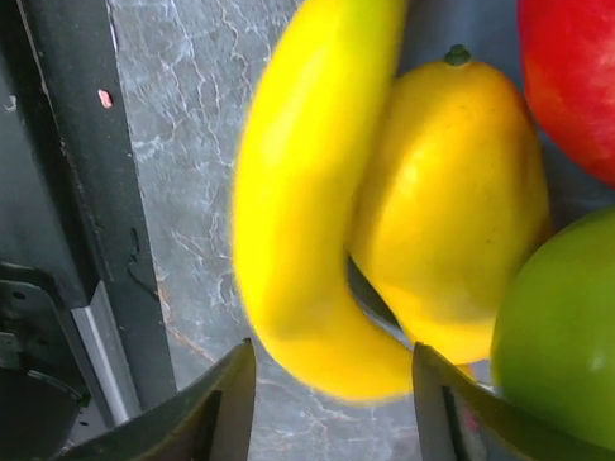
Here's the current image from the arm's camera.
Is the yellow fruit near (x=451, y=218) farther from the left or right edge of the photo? left
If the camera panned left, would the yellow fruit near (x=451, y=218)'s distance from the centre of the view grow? yes
